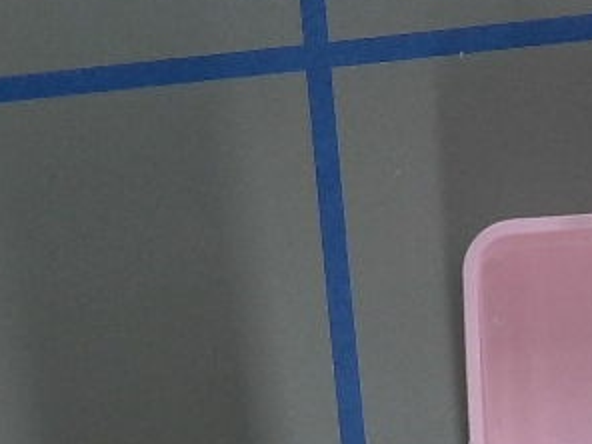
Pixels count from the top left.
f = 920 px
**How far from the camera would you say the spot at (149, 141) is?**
0.383 m

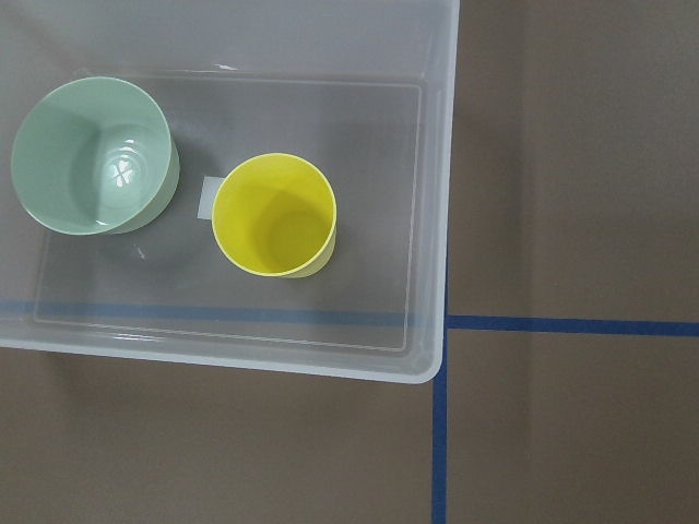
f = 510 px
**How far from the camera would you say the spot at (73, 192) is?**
0.412 m

